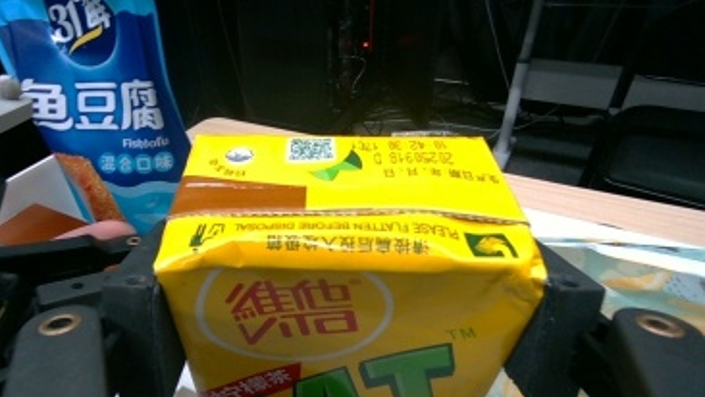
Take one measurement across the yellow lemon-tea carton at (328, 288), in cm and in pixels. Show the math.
Actual span: about 6.3 cm
Edge pixels: (162, 286), (543, 291)
Span in the image = sqrt((543 - 162)^2 + (291 - 286)^2) = 381 px
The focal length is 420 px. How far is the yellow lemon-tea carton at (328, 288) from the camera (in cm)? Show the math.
Depth = focal length * actual span / span in the image = 420 * 6.3 / 381 = 6.9 cm
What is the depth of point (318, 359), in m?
0.079
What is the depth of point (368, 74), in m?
2.019
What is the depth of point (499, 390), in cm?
25.6
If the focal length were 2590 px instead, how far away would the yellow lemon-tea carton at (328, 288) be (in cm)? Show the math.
Depth = focal length * actual span / span in the image = 2590 * 6.3 / 381 = 42.8 cm
